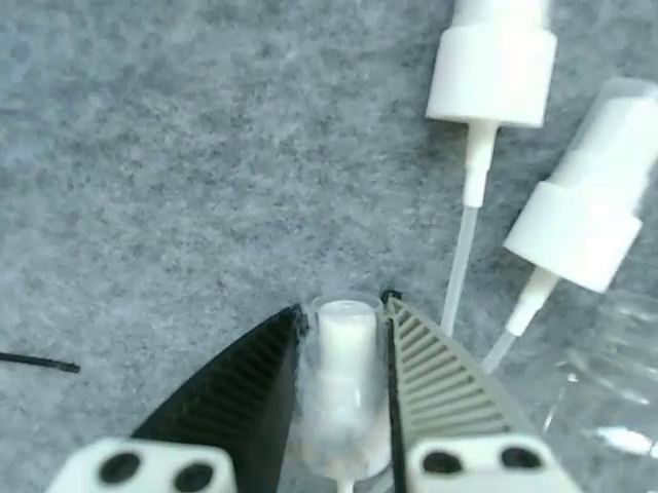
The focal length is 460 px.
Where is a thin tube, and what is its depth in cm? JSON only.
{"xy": [469, 216], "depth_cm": 10.7}
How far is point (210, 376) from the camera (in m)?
0.101
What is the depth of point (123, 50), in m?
0.100
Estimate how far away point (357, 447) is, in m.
0.117
